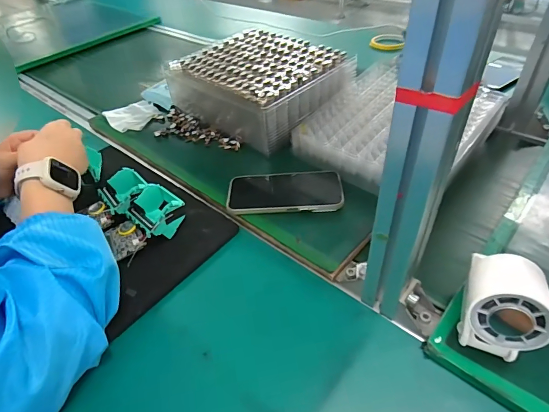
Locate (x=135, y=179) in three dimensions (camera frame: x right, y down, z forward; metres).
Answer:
(-0.217, -0.042, 0.566)

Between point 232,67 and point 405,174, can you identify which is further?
point 232,67

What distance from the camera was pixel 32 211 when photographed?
1.349 feet

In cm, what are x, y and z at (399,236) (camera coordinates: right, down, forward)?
(10.8, 2.6, 31.3)

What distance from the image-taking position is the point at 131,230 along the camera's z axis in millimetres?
502

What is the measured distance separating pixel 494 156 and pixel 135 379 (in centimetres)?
64.9

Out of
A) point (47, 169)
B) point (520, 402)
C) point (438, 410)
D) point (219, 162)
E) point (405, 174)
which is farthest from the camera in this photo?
point (219, 162)

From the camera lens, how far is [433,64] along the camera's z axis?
0.214 m

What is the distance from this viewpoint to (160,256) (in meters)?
0.474

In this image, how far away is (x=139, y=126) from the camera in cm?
70.7

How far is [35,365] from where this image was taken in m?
0.311

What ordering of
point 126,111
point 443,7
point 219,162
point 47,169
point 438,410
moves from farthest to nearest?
point 126,111 → point 219,162 → point 47,169 → point 438,410 → point 443,7

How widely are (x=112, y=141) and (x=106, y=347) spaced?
0.452 meters

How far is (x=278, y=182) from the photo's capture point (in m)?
0.641

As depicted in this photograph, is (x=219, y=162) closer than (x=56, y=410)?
No

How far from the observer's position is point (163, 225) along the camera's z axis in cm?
47.5

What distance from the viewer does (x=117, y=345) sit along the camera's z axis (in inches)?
15.65

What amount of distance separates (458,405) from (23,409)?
15.40 inches

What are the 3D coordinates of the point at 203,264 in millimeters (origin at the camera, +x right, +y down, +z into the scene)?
(-92, 75, 471)

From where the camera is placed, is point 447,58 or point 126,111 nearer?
point 447,58

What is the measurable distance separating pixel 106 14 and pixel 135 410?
2264 millimetres

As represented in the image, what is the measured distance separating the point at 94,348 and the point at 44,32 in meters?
2.166

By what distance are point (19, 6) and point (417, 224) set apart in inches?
104.11
